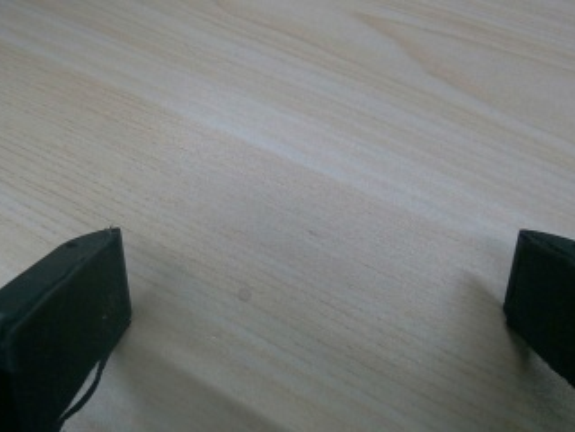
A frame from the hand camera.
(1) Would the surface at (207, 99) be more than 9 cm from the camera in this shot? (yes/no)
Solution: Yes
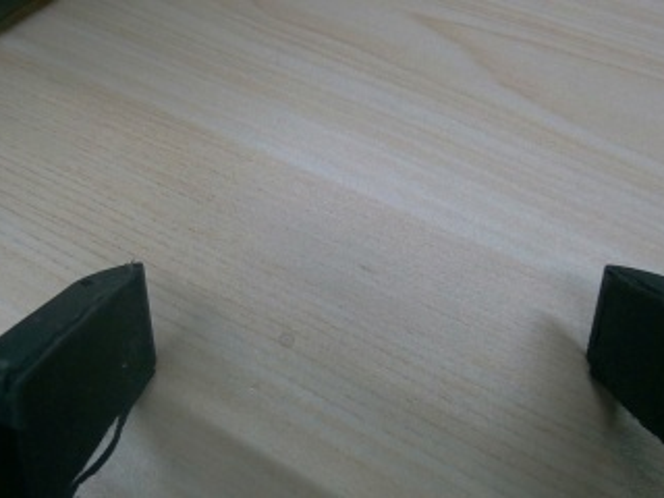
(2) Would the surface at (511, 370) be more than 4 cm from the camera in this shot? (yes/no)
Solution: Yes
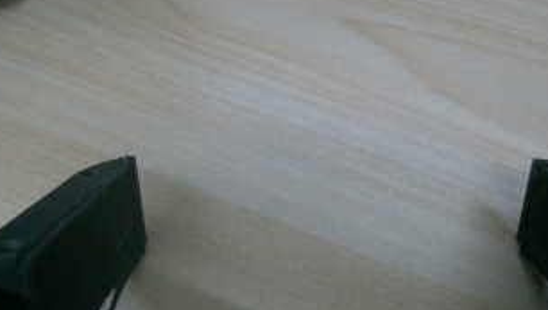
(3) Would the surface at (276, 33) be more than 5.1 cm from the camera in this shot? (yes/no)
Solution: Yes
